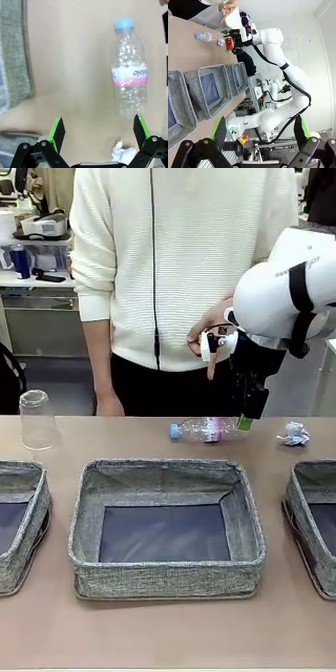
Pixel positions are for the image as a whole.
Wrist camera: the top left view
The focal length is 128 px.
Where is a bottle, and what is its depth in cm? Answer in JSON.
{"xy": [129, 67], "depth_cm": 18.3}
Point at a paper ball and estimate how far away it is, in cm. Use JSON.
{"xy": [123, 153], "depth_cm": 24.7}
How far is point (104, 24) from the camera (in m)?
0.214
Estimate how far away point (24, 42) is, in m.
0.205
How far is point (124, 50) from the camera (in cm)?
18.6
